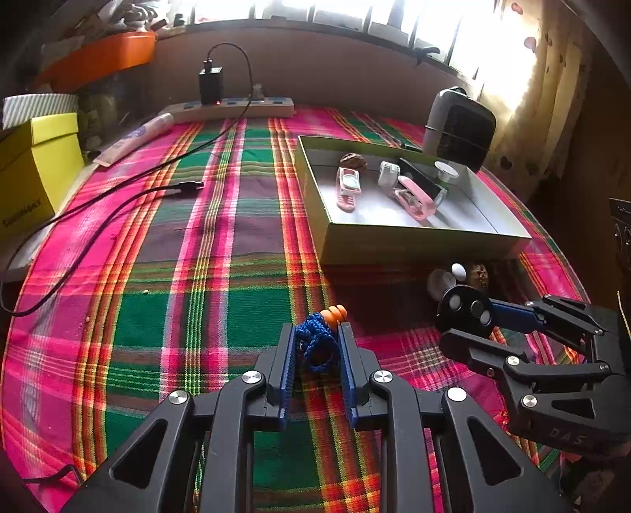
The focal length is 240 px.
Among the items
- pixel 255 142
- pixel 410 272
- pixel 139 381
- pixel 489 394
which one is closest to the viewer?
pixel 139 381

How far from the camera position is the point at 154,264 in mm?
142

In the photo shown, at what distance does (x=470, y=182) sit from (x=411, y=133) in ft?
0.845

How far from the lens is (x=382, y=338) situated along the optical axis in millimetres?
135

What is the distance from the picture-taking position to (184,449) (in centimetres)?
4.8

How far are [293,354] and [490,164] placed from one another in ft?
2.988

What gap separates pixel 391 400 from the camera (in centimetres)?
6.6

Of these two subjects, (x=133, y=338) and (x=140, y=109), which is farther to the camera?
(x=140, y=109)

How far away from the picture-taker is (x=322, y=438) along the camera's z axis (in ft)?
0.312

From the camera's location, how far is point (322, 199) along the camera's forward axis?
0.147m

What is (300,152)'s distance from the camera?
210mm

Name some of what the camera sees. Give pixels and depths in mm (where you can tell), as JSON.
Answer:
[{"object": "box", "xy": [414, 240], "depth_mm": 154}, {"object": "blue cord", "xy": [315, 343]}]

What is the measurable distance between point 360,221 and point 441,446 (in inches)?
6.83

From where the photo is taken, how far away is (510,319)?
125 mm

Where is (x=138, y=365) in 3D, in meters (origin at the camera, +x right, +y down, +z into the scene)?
(-0.097, 0.053, 0.099)

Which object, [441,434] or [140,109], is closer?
[441,434]

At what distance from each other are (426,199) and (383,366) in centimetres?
15.5

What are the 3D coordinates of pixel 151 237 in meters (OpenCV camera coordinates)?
(-0.127, -0.023, 0.156)
